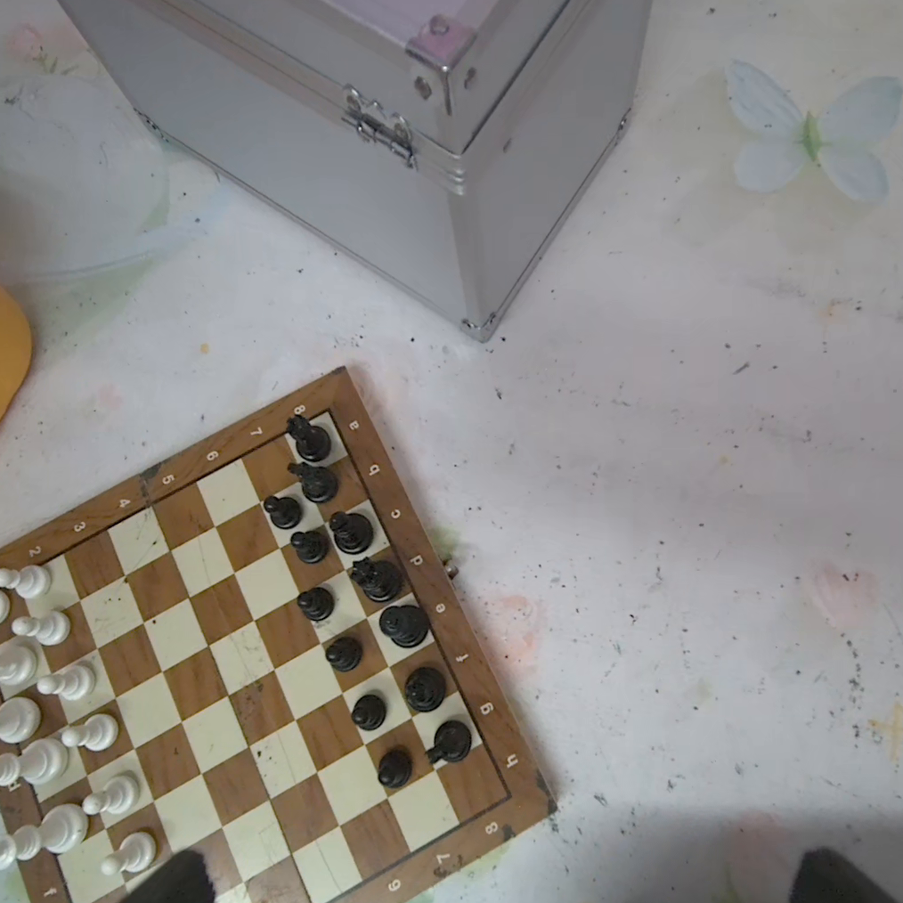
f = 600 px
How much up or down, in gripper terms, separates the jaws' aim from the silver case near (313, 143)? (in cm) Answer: 11.5 centimeters up
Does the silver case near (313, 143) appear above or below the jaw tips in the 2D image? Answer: above
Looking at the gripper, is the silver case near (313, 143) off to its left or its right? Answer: left
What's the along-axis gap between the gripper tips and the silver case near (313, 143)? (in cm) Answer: 24.7 centimeters
